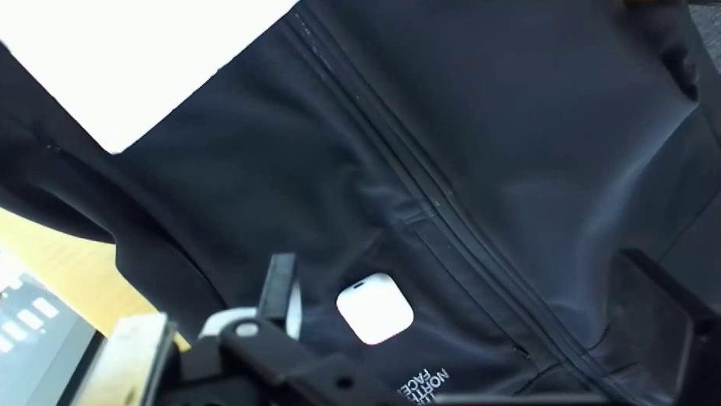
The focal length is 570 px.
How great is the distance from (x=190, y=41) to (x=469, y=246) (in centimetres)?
22.8

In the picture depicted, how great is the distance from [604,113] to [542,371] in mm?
216

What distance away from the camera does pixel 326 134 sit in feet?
1.208

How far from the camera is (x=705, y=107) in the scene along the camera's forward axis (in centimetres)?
39.8

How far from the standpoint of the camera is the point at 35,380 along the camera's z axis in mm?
825

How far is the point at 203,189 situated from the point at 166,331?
0.270m

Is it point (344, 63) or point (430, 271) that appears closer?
point (344, 63)

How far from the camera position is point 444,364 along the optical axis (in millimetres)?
446

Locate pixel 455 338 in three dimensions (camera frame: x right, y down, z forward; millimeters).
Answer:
(73, 104, 438)

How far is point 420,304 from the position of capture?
421 mm

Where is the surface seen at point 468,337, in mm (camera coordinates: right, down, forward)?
(83, 104, 439)

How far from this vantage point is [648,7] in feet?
1.171

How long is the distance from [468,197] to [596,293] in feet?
0.436

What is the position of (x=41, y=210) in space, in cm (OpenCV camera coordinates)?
(-18.9, 0.4, 33.5)

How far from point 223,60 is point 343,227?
0.133m

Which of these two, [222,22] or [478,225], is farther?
[478,225]

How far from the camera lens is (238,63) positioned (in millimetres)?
346

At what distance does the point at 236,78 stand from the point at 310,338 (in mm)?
193

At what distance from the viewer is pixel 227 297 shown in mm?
393

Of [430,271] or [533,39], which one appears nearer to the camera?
[533,39]

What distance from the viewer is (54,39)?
32.5 centimetres
